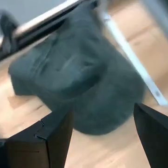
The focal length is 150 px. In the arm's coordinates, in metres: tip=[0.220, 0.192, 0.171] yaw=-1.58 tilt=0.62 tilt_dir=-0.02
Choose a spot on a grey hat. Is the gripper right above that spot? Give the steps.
Grey hat: at (79, 88)
Going straight down, the gripper lands at: (96, 120)
Offset right in the image ≈ -0.028 m
Offset up in the image ≈ 0.051 m
Image right, in the arm's axes = (cos(yaw), sin(yaw)) = (cos(-1.58), sin(-1.58)) = (-0.009, -1.000)
Image up, in the arm's axes = (-sin(yaw), cos(yaw)) = (1.000, -0.009)
Move = offset right · image right + offset up · image up = -0.028 · (-0.009, -1.000) + 0.051 · (1.000, -0.009) = (0.051, 0.028) m
New position = tip + move = (0.220, 0.192) + (0.051, 0.028) = (0.271, 0.220) m
Distance to move = √(0.051² + 0.028²) = 0.058 m
Lined up (within 0.02 m)? 0.058 ≥ 0.02, so no
